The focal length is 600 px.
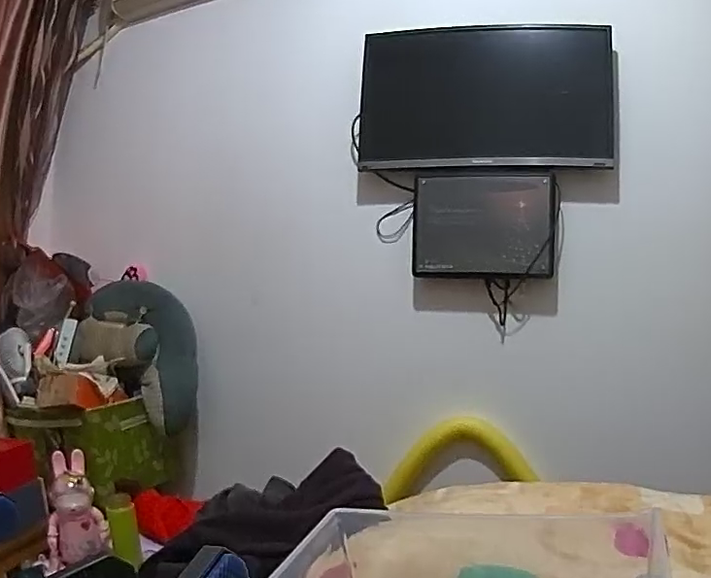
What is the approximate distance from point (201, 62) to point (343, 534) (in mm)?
1960

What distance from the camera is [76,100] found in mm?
2240

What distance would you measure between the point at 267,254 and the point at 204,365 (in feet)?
1.43

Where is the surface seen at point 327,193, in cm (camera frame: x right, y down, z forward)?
(-9.2, -29.5, 185.9)

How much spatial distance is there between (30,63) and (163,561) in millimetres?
1922

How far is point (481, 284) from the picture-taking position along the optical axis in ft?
5.58

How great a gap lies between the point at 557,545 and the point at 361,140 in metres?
1.51

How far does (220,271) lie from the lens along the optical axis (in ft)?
6.49

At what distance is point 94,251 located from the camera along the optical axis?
7.111ft

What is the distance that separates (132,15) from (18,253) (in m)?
1.00

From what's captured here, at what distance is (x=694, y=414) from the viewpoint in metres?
1.49

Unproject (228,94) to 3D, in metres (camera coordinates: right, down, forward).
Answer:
(-0.459, -0.674, 1.986)

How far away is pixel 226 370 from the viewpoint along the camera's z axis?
1.97 metres

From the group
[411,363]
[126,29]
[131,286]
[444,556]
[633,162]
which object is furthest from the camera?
[126,29]

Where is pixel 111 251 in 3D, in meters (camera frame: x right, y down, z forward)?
(-0.926, -0.169, 2.138)

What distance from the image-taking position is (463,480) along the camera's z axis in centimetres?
171.3

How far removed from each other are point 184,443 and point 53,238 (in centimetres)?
101.1

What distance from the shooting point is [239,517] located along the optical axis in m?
1.04

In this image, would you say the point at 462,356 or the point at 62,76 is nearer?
the point at 462,356

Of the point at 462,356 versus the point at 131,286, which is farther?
the point at 131,286

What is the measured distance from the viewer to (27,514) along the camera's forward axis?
1132mm

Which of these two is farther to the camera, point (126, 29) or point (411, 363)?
point (126, 29)

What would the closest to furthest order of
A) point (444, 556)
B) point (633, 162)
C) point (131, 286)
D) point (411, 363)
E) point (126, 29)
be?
point (444, 556) → point (633, 162) → point (411, 363) → point (131, 286) → point (126, 29)
